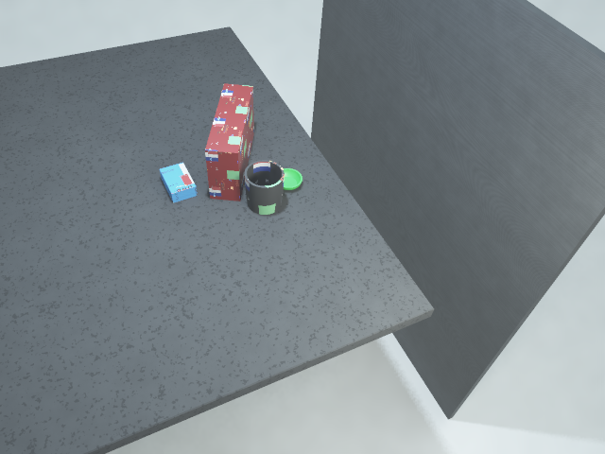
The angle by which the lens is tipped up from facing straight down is 41°.
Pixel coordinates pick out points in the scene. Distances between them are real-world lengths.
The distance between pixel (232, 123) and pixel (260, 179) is 13.1 cm.
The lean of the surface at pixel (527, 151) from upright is 0°.
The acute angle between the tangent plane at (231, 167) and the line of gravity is 0°.
